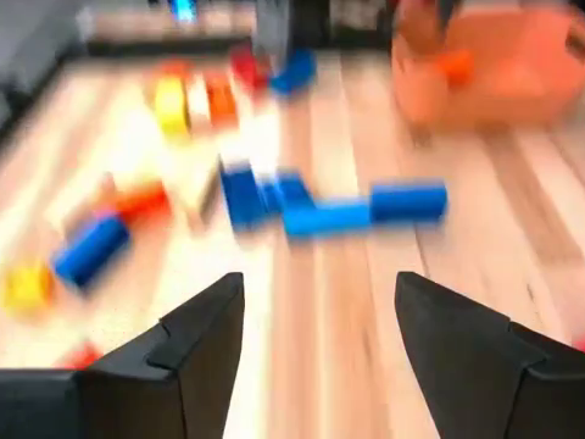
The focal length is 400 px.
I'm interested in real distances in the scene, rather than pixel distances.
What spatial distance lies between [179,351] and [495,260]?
326 millimetres

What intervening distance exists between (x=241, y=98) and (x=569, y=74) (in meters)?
0.386

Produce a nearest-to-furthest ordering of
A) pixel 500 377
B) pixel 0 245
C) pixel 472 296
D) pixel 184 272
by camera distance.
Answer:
pixel 500 377, pixel 472 296, pixel 184 272, pixel 0 245

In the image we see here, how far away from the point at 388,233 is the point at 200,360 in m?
0.303

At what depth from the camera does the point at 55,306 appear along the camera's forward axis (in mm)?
313

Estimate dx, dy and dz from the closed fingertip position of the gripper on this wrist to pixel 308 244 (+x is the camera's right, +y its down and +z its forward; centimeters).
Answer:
(0.7, 0.2, 23.9)

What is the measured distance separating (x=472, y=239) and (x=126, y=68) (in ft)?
1.718

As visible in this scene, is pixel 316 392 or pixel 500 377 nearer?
pixel 500 377

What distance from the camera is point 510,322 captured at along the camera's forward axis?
75mm

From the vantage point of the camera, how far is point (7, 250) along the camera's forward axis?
1.161 feet

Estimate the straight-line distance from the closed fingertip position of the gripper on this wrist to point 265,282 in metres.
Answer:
0.218

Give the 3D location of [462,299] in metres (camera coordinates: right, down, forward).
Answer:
(0.037, 0.018, 0.087)

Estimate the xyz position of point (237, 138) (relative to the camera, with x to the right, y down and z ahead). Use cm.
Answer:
(-6.4, -9.3, 45.4)

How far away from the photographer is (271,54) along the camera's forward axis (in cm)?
56.6

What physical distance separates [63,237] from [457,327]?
372 millimetres

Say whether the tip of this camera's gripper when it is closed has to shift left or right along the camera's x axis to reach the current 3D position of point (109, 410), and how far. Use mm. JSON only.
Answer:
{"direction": "left", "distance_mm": 26}

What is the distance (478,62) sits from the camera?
537 millimetres

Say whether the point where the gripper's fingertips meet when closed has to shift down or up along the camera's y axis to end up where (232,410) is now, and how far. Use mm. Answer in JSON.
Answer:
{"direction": "down", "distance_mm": 106}

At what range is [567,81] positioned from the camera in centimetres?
45.6

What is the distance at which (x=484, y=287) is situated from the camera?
12.33 inches

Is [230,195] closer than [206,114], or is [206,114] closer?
[230,195]

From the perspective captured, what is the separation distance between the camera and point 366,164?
417mm

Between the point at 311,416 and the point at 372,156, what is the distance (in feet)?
0.885

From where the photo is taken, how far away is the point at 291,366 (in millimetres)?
276

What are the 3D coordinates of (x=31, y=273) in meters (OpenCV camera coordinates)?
(-0.210, 0.044, 0.308)

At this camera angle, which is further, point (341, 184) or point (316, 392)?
point (341, 184)

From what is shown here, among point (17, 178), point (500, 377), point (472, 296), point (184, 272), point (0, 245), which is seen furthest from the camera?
point (17, 178)
